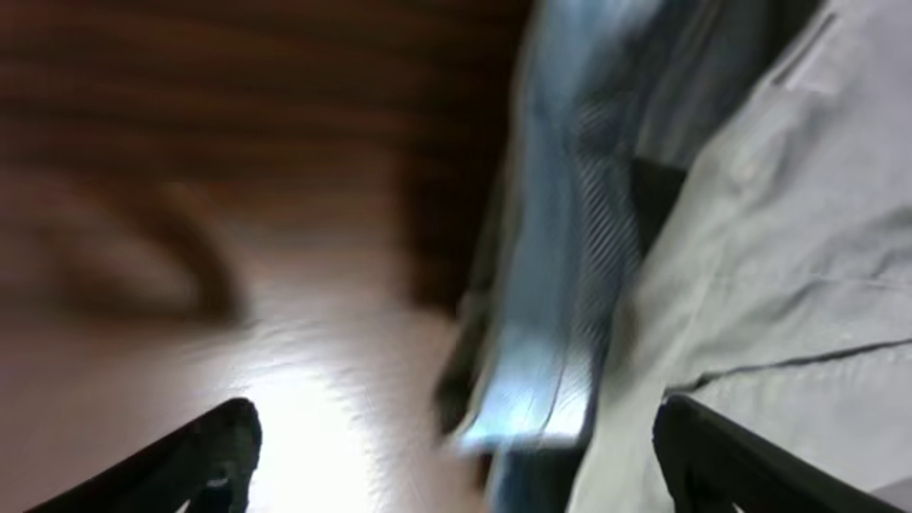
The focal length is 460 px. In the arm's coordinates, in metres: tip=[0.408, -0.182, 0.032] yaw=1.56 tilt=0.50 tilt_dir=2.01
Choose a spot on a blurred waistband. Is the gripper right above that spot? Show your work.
Blurred waistband: at (556, 328)
Where the gripper would land: (390, 341)
Error right in the image ≈ 0.036 m
Error up in the image ≈ 0.008 m
Image right, in the arm's axes = (cos(yaw), sin(yaw)) = (cos(1.56), sin(1.56)) = (0.011, 1.000)
Image up, in the arm's axes = (-sin(yaw), cos(yaw)) = (-1.000, 0.011)
Move = error right × image right + error up × image up = 0.036 × (0.011, 1.000) + 0.008 × (-1.000, 0.011) = (-0.008, 0.036) m
Goal = tip + move = (0.408, -0.182) + (-0.008, 0.036) = (0.400, -0.146) m
Length of the move = √((-0.008)² + 0.036²) = 0.037 m
Lined up (within 0.02 m)? 0.037 ≥ 0.02, so no
